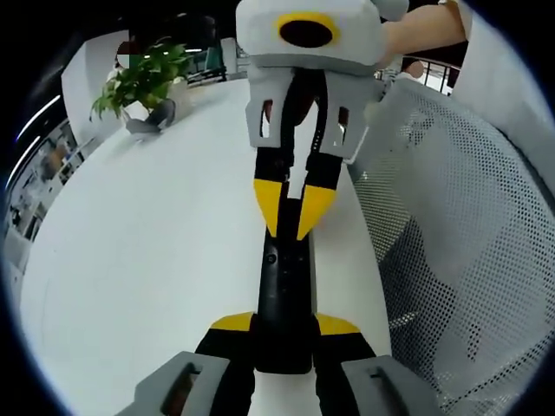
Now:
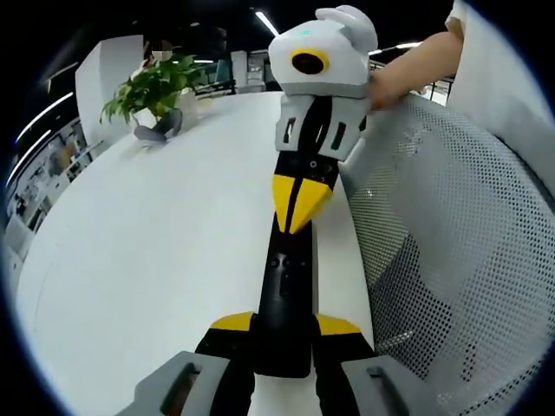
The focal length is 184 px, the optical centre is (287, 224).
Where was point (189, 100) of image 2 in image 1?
[181, 90]
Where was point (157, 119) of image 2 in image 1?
[149, 111]
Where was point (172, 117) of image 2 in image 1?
[164, 108]
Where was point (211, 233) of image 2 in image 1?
[216, 227]
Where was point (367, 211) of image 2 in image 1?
[370, 198]
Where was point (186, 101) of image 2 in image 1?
[178, 91]
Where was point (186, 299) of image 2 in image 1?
[197, 298]
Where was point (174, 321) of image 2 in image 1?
[187, 321]
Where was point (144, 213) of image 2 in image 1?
[143, 210]
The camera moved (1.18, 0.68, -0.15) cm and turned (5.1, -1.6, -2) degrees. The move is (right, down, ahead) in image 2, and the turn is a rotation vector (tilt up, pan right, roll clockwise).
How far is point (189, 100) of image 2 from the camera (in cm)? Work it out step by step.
In image 1: (181, 90)
Lens distortion: too large to triangulate
Depth ≈ 43.4 cm
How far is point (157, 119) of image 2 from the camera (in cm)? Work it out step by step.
In image 1: (149, 111)
Lens distortion: too large to triangulate
Depth ≈ 41.1 cm
